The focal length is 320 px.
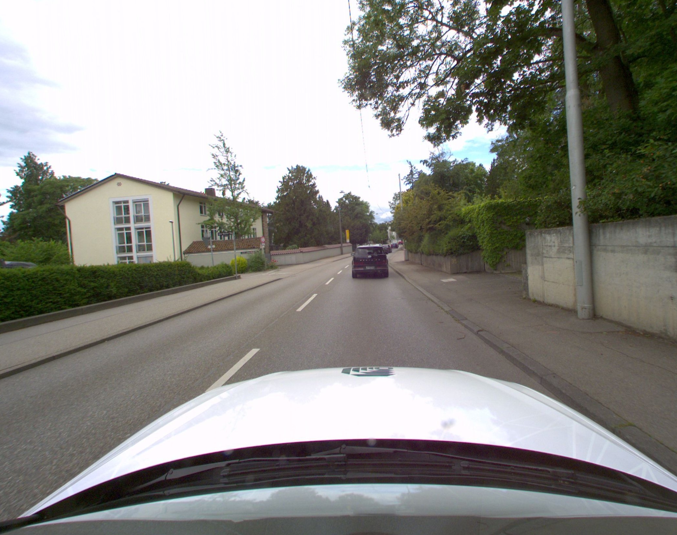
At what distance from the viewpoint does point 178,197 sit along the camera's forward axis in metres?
33.9

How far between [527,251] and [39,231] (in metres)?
71.1

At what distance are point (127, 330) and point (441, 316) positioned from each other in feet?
22.7

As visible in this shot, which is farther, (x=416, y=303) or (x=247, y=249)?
(x=247, y=249)

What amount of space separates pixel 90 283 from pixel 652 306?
45.4ft

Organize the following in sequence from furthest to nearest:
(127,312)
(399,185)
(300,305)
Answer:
(399,185) > (127,312) > (300,305)

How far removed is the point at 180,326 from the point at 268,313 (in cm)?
187

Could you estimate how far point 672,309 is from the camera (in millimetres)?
3698

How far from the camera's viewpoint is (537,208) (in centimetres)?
696

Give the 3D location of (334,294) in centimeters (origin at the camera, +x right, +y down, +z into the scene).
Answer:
(-11, 86, 1054)

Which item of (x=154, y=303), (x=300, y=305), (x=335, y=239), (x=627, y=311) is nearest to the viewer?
(x=627, y=311)

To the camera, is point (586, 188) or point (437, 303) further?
point (437, 303)

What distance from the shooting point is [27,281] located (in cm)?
888

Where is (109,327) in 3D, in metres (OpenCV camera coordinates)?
(-5.13, 1.30, 7.66)

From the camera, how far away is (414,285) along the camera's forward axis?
12053 mm

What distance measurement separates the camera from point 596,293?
503 centimetres

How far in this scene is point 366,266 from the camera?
15309 millimetres

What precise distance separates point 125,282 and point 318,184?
124 feet

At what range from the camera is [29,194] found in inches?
2245

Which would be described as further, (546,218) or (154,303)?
(154,303)

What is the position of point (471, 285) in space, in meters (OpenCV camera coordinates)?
(4.45, 0.58, 10.25)

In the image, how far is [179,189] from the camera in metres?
39.5

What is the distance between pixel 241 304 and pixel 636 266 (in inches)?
364
